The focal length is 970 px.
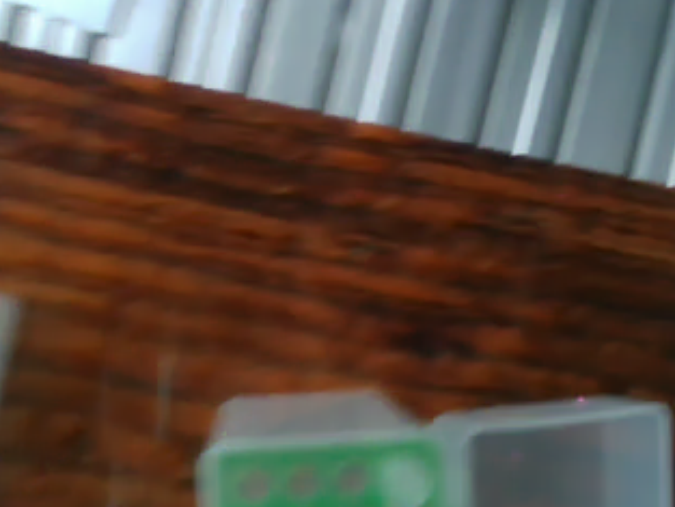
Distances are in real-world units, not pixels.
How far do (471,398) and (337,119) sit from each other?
0.512ft

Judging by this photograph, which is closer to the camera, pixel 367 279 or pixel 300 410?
pixel 300 410

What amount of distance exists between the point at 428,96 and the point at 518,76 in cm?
4.7

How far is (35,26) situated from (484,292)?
0.858 feet

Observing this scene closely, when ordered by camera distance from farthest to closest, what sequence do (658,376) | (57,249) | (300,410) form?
(658,376) → (57,249) → (300,410)

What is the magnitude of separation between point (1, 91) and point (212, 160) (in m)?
0.110

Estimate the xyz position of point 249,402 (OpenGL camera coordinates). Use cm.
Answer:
(-4.3, -7.3, -47.5)

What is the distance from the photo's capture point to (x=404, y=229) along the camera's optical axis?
0.496 meters

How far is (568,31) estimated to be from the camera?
50.8cm

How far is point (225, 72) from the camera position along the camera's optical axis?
0.489m

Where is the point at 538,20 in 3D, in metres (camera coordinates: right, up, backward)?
(0.101, 0.118, -0.506)

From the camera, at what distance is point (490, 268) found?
0.500 metres

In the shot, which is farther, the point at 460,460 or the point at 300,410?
the point at 300,410

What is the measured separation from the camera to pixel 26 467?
47.5cm

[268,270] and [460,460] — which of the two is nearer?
[460,460]

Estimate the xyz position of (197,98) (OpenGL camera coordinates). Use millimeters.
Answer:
(-70, 78, -485)

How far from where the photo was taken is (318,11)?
494 millimetres

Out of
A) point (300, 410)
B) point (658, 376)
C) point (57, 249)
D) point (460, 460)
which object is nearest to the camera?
point (460, 460)

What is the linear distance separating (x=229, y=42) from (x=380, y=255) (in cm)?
13.2

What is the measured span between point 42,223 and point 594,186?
0.279 metres

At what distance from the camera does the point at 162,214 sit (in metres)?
0.483

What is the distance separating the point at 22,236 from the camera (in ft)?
1.561

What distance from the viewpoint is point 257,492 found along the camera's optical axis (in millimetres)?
353
